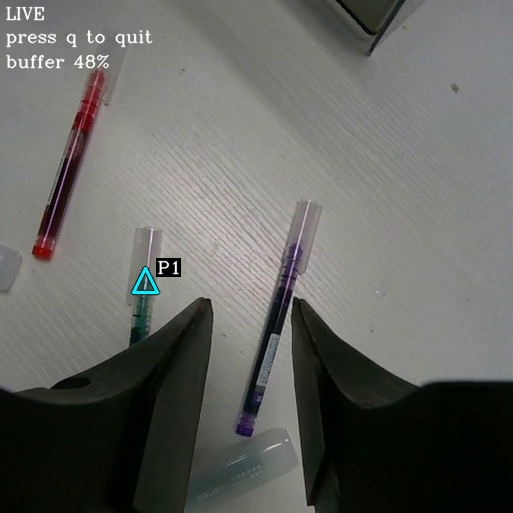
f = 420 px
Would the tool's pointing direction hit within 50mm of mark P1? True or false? False
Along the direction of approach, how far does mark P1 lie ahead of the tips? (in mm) Around 58mm
